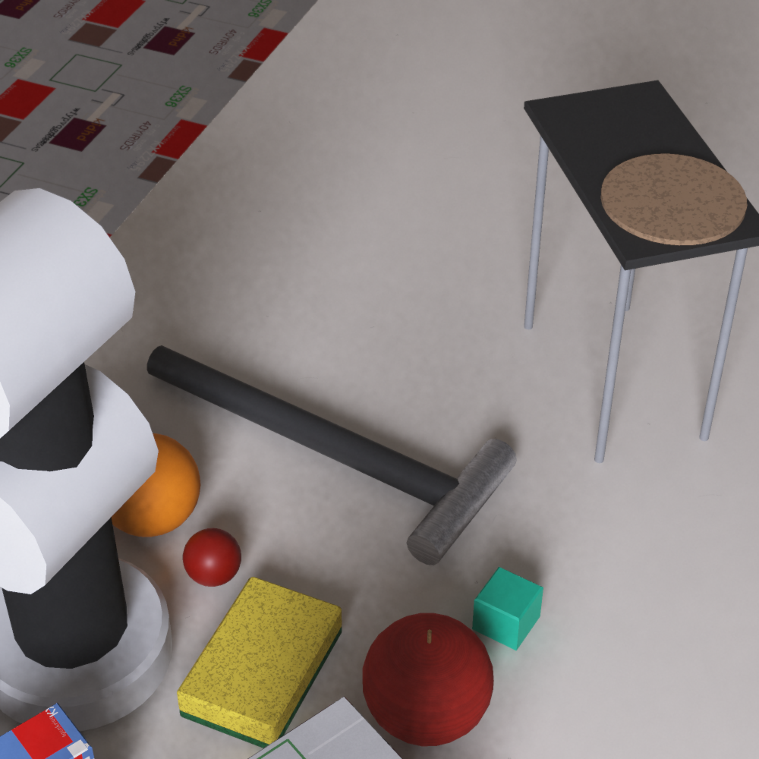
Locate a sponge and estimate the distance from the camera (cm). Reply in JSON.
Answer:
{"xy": [260, 662], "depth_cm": 100.3}

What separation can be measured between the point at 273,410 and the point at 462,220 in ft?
0.997

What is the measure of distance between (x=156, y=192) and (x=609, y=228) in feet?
1.688

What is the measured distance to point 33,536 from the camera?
33.77 inches

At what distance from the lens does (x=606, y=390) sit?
1117mm

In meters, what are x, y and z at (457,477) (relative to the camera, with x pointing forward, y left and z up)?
(1.156, -0.057, -0.071)

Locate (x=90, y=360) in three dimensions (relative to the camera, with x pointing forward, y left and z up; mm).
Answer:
(1248, 228, 15)

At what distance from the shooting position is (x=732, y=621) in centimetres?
106.0

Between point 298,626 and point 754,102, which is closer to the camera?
point 298,626

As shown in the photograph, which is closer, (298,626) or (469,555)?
(298,626)

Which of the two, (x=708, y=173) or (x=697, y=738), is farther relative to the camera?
(x=708, y=173)

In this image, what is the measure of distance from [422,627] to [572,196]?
0.562 m

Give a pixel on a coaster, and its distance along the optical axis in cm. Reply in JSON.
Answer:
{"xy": [673, 199], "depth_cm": 105.5}

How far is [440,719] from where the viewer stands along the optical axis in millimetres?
943

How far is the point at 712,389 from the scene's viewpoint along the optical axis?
1148 millimetres

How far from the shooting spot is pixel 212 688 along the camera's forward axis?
3.243 feet

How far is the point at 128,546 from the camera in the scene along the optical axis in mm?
1107

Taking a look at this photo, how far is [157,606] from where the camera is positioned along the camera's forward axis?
40.33 inches

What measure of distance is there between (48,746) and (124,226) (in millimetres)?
600
